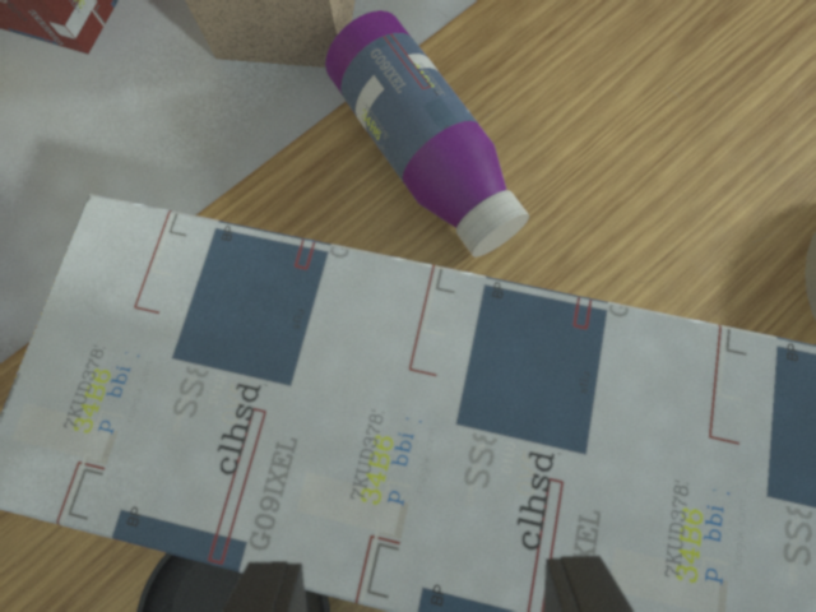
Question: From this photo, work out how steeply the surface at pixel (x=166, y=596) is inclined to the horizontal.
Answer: roughly 37 deg

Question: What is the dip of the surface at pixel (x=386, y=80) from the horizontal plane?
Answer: roughly 19 deg

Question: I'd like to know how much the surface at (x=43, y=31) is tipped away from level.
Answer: roughly 90 deg

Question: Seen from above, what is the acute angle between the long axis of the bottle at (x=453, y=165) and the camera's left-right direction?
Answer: roughly 57 deg

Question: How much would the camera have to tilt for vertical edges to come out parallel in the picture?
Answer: roughly 75 deg

